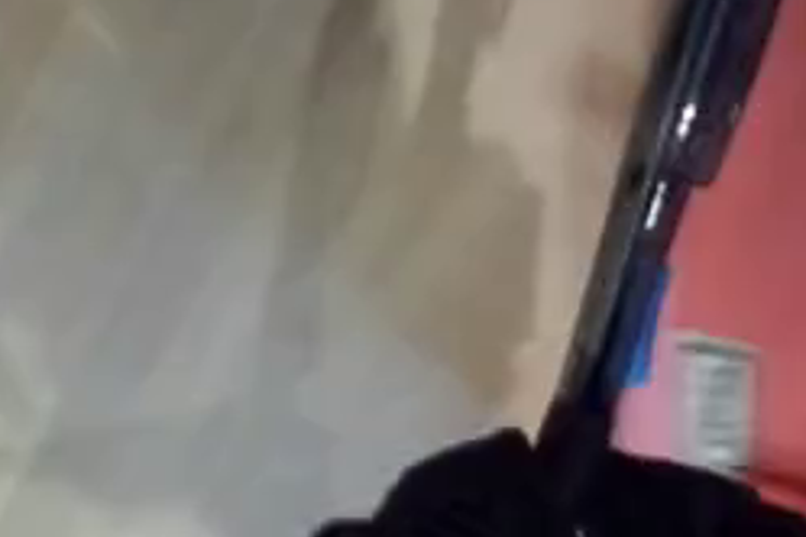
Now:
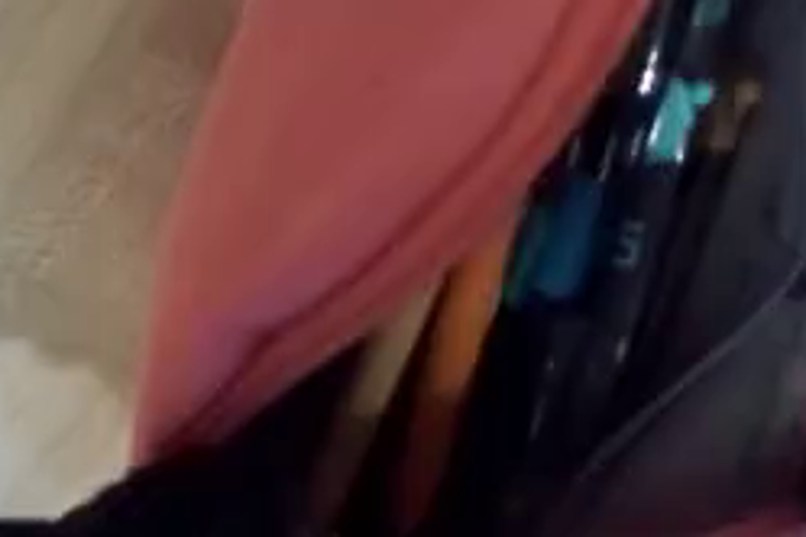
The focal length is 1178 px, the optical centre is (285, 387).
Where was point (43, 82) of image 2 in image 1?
[445, 142]
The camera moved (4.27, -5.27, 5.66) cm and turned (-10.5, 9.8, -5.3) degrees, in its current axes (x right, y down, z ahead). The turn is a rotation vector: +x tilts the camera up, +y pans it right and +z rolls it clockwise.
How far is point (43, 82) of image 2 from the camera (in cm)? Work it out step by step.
Match in image 1: (445, 142)
Lens distortion: small
With the camera's turn undone = (445, 142) rotated by (10.5, -9.8, 5.3) degrees = (279, -84)
Disparity in x = 279 - 43 = 236 px
Pixels from centre = 279 - 285 = -6 px
Depth = (focal length * move right - pixels from centre * move ahead) / disparity = (1178 * 4.27 - (-6) * 5.66) / 236 = (5030.06 - (-33.96)) / 236 = 5064.02 / 236 = 21.5 cm
